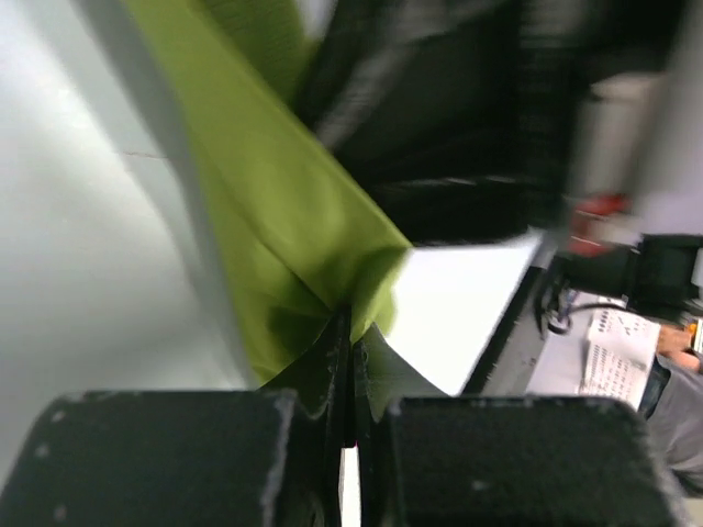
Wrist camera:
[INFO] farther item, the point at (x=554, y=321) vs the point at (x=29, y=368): the point at (x=554, y=321)
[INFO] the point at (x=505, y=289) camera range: 14 inches
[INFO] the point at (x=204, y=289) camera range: 5 inches
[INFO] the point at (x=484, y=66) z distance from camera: 3 inches
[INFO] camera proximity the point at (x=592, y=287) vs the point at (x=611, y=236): the point at (x=611, y=236)
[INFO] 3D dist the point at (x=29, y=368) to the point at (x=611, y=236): 5 inches
